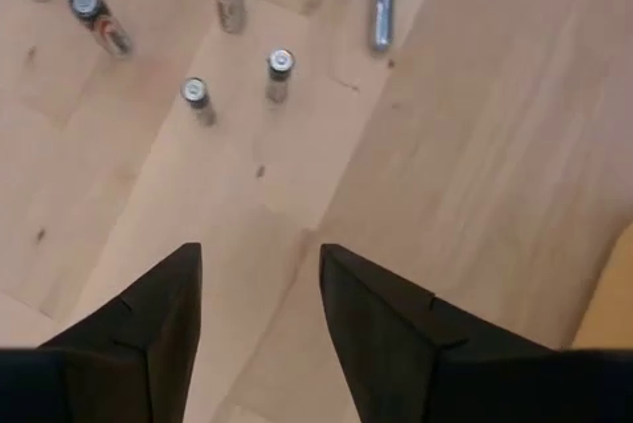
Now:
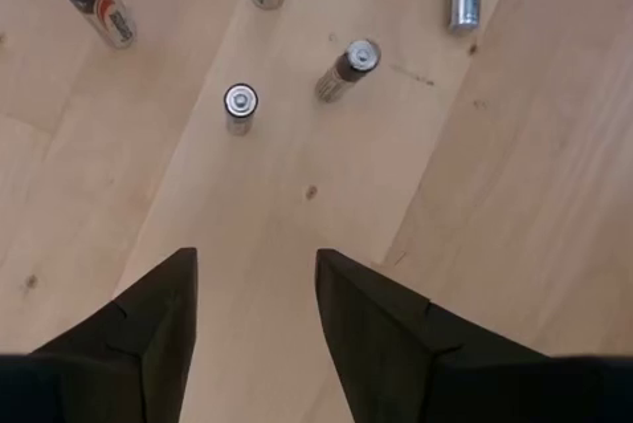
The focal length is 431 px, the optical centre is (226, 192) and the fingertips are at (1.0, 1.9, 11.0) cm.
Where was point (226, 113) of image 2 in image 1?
[186, 101]
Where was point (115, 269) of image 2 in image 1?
[105, 228]
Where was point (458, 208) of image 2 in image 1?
[379, 187]
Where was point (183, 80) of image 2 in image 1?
[166, 84]
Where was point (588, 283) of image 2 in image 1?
[486, 255]
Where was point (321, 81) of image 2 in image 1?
[269, 86]
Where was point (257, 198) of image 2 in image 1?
[218, 175]
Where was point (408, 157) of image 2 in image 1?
[338, 145]
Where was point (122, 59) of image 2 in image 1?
[120, 67]
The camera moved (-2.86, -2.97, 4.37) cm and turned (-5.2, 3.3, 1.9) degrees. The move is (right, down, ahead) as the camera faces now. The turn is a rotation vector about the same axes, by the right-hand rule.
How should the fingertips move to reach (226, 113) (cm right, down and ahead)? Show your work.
Match in image 1: (186, 101)
Lens distortion: small
Without the rotation = (186, 101) rotated by (5.2, -3.3, -1.9) degrees = (156, 60)
Parallax in x = 156 - 226 = -70 px
Pixels from centre = 156 - 226 = -70 px
Depth = (focal length · move right - pixels from centre · move ahead) / parallax = (431 · (-2.86) - (-70) · 4.37) / (-70) = (-1232.66 - (-305.9)) / (-70) = -926.76 / (-70) = 13.2 cm
Right of the camera = (x - centre x) · depth / focal length = (226 - 226) · 13.2 / 431 = 0.0 cm
Down from the camera = (y - centre y) · depth / focal length = (113 - 192) · 13.2 / 431 = -2.4 cm
From the fingertips = (right, down, depth) - fingertips = (0.0, -2.4, 13.2) - (1.0, 1.9, 11.0) = (-1.0, -4.3, 2.2) cm
Would closing now pinch that exact spot? no
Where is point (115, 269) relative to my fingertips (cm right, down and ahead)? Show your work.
Match in image 1: (105, 228)
Lens distortion: small
Without the rotation = (105, 228) rotated by (5.2, -3.3, -1.9) degrees = (79, 194)
Parallax in y = 194 - 269 = -75 px
Pixels from centre = 194 - 192 = 2 px
Depth = (focal length · move down - pixels from centre · move ahead) / parallax = (431 · (-2.97) - 2 · 4.37) / (-75) = (-1280.07 - 8.74) / (-75) = -1288.81 / (-75) = 17.2 cm
Right of the camera = (x - centre x) · depth / focal length = (115 - 226) · 17.2 / 431 = -4.4 cm
Down from the camera = (y - centre y) · depth / focal length = (269 - 192) · 17.2 / 431 = 3.1 cm
From the fingertips = (right, down, depth) - fingertips = (-4.4, 3.1, 17.2) - (1.0, 1.9, 11.0) = (-5.4, 1.2, 6.2) cm
Would closing now pinch that exact spot? no
